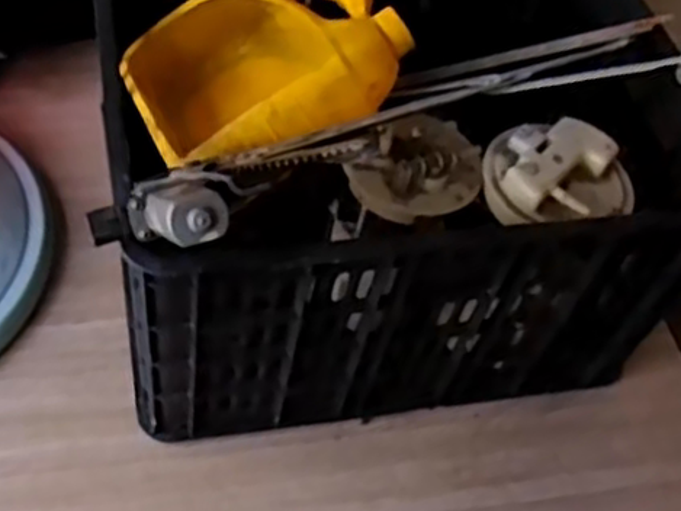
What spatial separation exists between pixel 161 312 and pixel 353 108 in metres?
0.224

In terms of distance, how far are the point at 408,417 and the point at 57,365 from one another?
34.1 cm

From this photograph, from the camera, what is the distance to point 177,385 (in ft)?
2.441

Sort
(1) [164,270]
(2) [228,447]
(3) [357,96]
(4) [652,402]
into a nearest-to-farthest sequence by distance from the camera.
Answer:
(1) [164,270]
(3) [357,96]
(2) [228,447]
(4) [652,402]

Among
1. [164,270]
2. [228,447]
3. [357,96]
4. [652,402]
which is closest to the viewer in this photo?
[164,270]

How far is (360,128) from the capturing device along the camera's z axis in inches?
27.00

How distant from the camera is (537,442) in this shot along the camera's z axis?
877mm

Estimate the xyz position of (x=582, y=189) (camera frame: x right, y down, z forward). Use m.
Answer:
(0.193, -0.053, 0.723)

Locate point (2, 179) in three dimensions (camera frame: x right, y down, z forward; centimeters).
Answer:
(-36.0, -8.1, 92.5)

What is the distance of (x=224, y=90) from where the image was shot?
2.787 ft

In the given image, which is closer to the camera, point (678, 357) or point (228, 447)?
point (228, 447)

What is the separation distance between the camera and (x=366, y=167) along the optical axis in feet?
2.453

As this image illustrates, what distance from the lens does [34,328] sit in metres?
0.870

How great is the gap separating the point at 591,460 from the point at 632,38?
396 millimetres

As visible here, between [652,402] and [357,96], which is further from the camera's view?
[652,402]

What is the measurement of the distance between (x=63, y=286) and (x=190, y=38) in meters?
0.287

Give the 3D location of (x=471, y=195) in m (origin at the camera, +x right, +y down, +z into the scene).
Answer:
(0.108, -0.050, 0.748)

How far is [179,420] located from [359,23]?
379 mm

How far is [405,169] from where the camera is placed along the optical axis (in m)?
0.726

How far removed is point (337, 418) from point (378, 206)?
0.725ft

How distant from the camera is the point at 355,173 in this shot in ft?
2.449

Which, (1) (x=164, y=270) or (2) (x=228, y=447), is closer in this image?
(1) (x=164, y=270)

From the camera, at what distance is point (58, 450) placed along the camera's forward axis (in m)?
0.787
